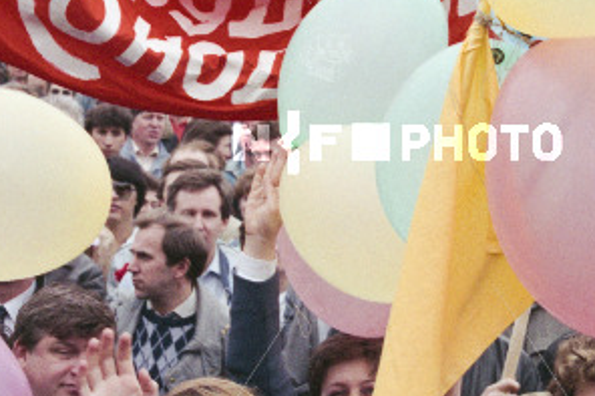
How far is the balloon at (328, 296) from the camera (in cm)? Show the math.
Edges: (279, 262), (384, 333)
True span ~ 22.6 cm
Span in the image = sqrt((384 - 279)**2 + (333 - 262)**2) = 127 px
Focal length ~ 1750 px
Depth = focal length * true span / span in the image = 1750 * 22.6 / 127 = 311.4 cm
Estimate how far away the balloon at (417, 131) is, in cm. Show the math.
Edges: (458, 44), (402, 241)
True span ~ 30.1 cm
Span in the image = sqrt((458 - 402)**2 + (241 - 44)**2) = 205 px
Depth = focal length * true span / span in the image = 1750 * 30.1 / 205 = 257.0 cm
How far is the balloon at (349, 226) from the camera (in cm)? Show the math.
Edges: (341, 125), (370, 304)
True span ~ 29.4 cm
Span in the image = sqrt((370 - 341)**2 + (304 - 125)**2) = 181 px
Depth = focal length * true span / span in the image = 1750 * 29.4 / 181 = 284.3 cm
